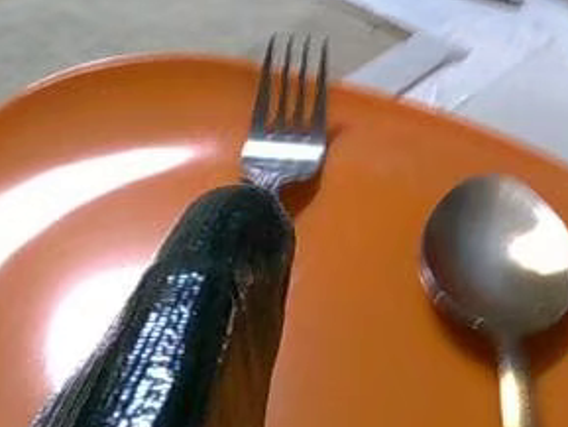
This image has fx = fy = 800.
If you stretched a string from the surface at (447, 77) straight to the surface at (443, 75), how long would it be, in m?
0.002 m
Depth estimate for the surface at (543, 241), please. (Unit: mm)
205 mm
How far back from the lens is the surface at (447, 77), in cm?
31.3 cm
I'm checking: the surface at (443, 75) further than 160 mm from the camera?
yes
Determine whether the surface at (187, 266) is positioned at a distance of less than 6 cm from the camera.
no
